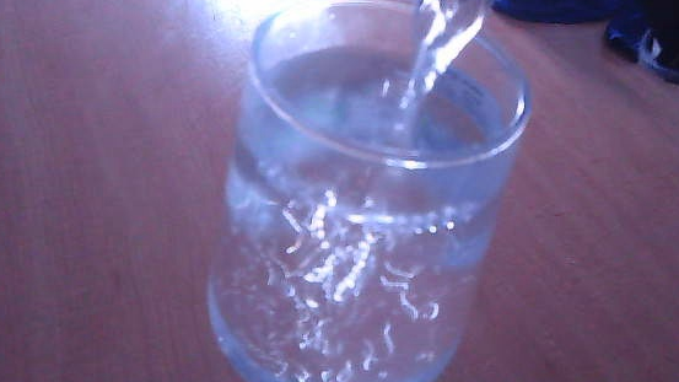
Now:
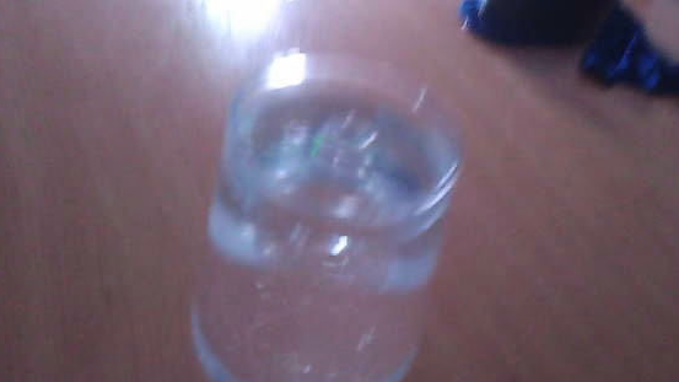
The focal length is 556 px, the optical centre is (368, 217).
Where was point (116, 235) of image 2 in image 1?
[123, 218]
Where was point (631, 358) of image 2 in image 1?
[672, 340]
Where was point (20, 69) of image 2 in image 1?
[21, 49]
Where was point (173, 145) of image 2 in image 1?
[182, 125]
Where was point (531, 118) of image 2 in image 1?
[555, 92]
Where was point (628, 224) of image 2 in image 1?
[662, 200]
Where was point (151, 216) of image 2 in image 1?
[160, 198]
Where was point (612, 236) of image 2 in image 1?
[646, 213]
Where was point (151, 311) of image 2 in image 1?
[162, 296]
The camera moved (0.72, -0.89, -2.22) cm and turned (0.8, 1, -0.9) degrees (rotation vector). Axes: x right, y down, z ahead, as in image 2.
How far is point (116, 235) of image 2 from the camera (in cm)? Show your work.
Same point in image 1: (123, 218)
Lens distortion: small
Without the rotation = (123, 218) rotated by (-0.8, -1, 0.9) degrees = (111, 222)
Shift in y = 222 - 235 = -13 px
Pixels from centre = 222 - 217 = 5 px
Depth = (focal length * move down - pixels from centre * move ahead) / shift = (556 * (-0.89) - 5 * (-2.22)) / (-13) = (-494.84 - (-11.1)) / (-13) = -483.74 / (-13) = 37.2 cm
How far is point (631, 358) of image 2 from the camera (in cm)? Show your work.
Same point in image 1: (672, 340)
Lens distortion: small
Without the rotation = (672, 340) rotated by (-0.8, -1, 0.9) degrees = (658, 352)
Shift in x = 658 - 631 = 27 px
Pixels from centre = 658 - 368 = 290 px
Depth = (focal length * move right - pixels from centre * move ahead) / shift = (556 * 0.72 - 290 * (-2.22)) / 27 = (400.32 - (-643.8)) / 27 = 1044.12 / 27 = 38.7 cm
